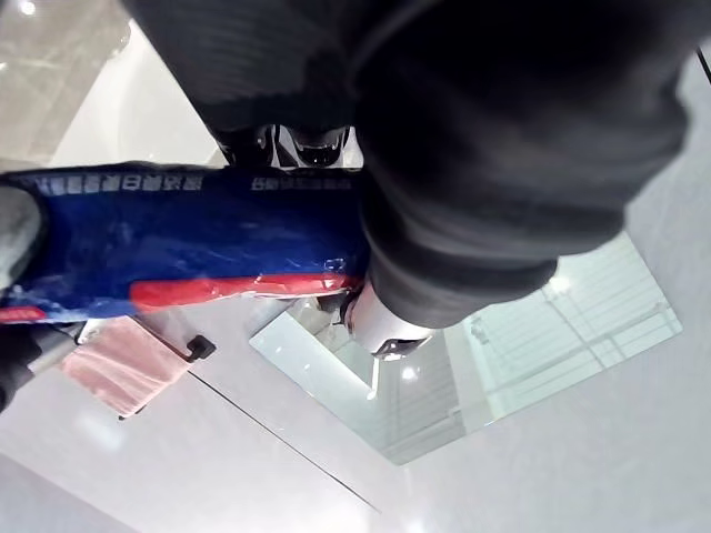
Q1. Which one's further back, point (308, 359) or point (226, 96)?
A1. point (308, 359)

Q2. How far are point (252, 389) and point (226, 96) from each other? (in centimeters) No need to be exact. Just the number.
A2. 93

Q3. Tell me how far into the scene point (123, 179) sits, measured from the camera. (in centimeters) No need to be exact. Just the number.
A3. 9

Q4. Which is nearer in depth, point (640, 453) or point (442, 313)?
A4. point (442, 313)

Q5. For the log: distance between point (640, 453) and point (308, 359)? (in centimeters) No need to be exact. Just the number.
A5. 93

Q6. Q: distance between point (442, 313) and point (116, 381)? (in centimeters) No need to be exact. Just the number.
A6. 106

